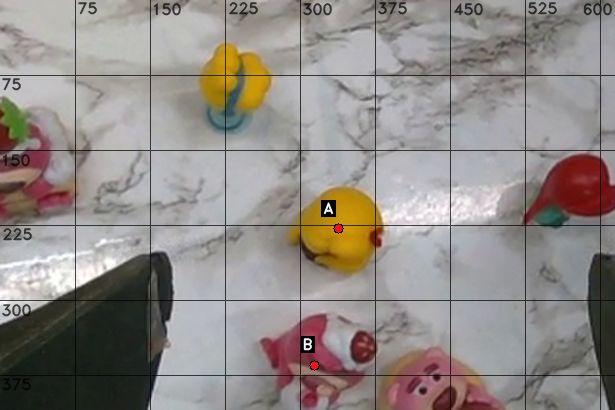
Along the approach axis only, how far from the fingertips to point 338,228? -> 4 inches
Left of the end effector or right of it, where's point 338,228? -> left
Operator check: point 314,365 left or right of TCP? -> left
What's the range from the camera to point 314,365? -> 12 inches
